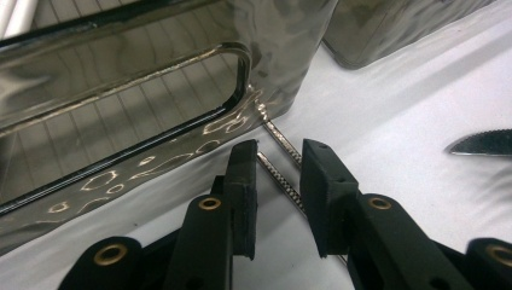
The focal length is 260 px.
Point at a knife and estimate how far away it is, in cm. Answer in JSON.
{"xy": [489, 143], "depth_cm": 12.5}
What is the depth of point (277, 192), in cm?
11.2
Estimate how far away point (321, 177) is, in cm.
7.6
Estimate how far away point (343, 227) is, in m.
0.073
